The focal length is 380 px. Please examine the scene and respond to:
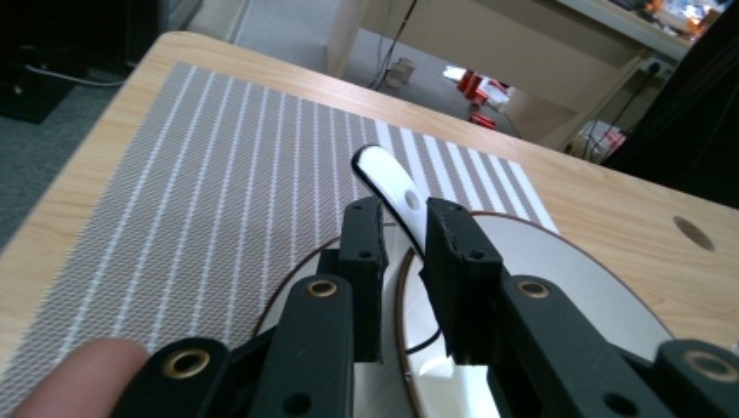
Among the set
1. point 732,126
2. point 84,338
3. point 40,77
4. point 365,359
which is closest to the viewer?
point 365,359

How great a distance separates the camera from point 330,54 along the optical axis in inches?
70.36

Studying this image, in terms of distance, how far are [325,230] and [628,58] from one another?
6.174 ft

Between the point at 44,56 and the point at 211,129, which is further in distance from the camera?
the point at 44,56

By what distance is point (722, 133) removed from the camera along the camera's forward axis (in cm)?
119.1

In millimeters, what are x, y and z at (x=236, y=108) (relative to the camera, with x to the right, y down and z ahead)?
(-88, -67, 251)

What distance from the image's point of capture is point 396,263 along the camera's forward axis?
9.5 cm

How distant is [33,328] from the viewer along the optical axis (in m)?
0.13

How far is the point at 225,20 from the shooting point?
1.76 meters

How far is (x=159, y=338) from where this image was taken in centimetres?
14.0

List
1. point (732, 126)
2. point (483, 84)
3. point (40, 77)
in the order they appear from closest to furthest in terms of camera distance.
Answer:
1. point (40, 77)
2. point (732, 126)
3. point (483, 84)

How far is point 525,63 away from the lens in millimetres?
1562

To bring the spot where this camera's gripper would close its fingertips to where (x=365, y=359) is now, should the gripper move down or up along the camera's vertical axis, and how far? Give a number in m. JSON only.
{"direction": "down", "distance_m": 0.023}

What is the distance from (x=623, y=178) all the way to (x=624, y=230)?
0.13 metres

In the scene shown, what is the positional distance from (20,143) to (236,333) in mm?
1124

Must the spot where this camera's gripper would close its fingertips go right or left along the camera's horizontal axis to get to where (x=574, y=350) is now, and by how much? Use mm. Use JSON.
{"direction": "right", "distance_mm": 20}

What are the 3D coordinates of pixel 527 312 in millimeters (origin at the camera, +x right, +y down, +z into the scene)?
(26, 17, 63)

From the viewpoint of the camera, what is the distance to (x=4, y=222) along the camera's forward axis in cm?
78.0

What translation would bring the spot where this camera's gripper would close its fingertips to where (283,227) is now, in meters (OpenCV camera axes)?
(-0.055, 0.002, 0.085)

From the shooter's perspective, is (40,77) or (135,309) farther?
(40,77)

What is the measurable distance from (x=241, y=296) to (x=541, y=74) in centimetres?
175.6

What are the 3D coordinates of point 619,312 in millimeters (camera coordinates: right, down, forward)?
(87, 36, 130)

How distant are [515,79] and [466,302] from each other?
1754mm

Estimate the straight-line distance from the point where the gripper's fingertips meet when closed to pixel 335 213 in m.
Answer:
0.11

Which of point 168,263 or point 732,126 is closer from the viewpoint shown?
point 168,263

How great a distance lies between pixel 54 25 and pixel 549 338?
1.45 metres

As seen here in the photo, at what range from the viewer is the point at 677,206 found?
449 millimetres
